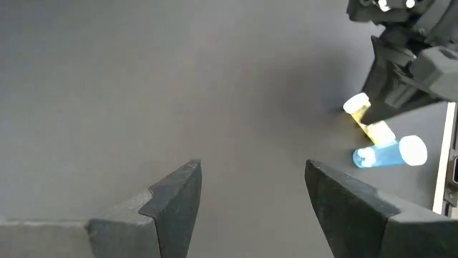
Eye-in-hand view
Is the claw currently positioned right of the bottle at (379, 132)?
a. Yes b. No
b.
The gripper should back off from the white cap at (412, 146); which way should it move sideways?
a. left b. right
a.
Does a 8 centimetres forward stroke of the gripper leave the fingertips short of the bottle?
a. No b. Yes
b.
